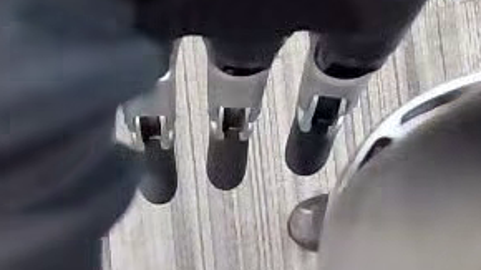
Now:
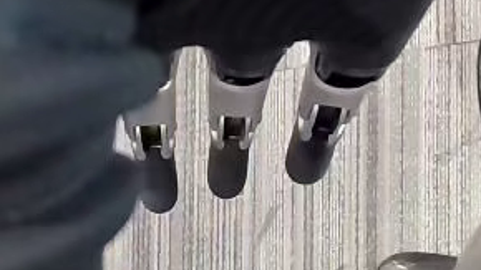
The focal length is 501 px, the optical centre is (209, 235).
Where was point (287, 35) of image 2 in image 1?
on the gripper
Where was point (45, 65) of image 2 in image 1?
on the gripper
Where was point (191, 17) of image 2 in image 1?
on the gripper
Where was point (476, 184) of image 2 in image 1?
out of view
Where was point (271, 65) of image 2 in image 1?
on the gripper
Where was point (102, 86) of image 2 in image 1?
on the gripper
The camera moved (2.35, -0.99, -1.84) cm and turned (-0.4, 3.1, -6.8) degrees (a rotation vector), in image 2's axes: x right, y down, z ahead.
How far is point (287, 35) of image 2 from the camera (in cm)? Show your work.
Same point in image 1: it moves with the camera, so can't triangulate
Estimated depth ≈ 7.8 cm
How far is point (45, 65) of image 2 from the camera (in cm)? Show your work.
Same point in image 1: it moves with the camera, so can't triangulate
Estimated depth ≈ 4.4 cm
